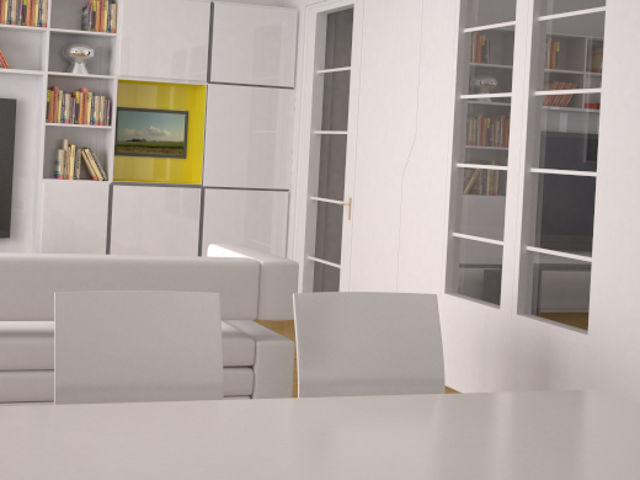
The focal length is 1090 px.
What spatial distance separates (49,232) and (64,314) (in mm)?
5382

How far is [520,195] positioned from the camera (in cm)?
588

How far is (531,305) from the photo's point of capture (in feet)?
19.2

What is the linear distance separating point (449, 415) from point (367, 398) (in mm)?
231

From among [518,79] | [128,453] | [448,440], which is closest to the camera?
[128,453]

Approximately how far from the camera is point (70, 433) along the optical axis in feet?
7.63

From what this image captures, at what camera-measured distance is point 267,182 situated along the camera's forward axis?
347 inches

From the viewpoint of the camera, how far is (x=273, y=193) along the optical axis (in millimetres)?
8836

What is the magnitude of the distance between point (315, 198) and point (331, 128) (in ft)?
2.22

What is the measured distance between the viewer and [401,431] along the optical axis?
2.54 m

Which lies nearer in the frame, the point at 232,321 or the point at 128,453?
the point at 128,453

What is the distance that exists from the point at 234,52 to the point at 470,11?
267cm

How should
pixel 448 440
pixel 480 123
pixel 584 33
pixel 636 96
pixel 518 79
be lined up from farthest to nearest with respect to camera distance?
pixel 480 123 → pixel 518 79 → pixel 584 33 → pixel 636 96 → pixel 448 440

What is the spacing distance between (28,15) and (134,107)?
1136 millimetres

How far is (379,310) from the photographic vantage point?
11.0 ft

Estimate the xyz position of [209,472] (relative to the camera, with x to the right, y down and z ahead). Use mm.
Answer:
(-214, 446, 2132)

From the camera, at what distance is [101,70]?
8.48 metres

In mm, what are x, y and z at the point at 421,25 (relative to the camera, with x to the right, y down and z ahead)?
(641, -1358, 6885)

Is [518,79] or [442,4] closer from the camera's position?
[518,79]

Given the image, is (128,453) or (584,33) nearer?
(128,453)

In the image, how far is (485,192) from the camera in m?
6.27

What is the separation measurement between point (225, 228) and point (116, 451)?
21.4ft

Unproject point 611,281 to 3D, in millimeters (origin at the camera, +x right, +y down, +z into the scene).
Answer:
(1339, 184, 5194)
